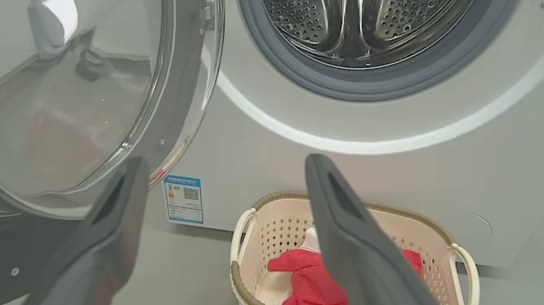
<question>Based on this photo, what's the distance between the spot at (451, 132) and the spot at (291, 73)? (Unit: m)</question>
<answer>0.221</answer>
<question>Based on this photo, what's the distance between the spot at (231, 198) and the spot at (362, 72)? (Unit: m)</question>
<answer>0.278</answer>
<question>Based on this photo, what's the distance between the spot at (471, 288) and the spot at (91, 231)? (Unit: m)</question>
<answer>0.511</answer>
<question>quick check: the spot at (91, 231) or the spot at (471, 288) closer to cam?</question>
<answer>spot at (91, 231)</answer>
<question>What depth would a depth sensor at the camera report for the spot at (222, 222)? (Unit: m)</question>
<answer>0.679</answer>
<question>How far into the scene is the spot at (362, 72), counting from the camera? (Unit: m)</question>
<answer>0.542</answer>
